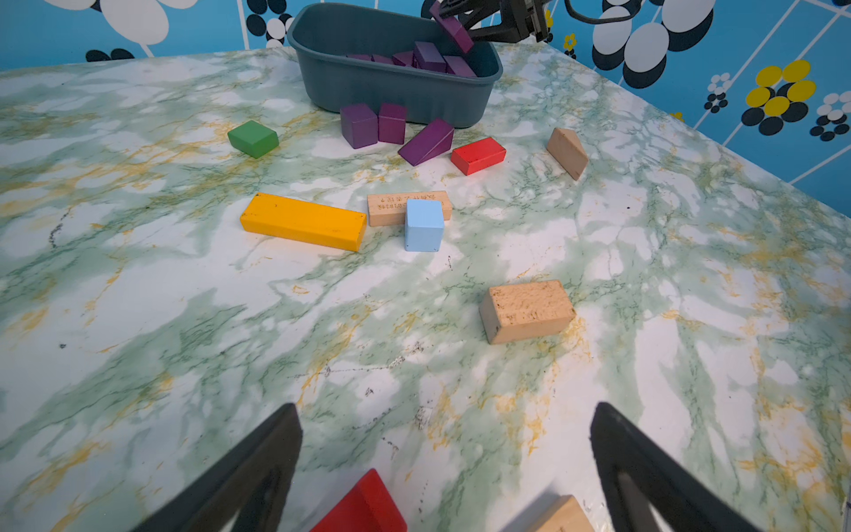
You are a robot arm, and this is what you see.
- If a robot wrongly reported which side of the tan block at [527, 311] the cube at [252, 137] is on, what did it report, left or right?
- Right
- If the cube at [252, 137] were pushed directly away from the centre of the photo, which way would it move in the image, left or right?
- Left
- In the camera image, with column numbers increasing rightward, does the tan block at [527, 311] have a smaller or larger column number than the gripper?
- Larger
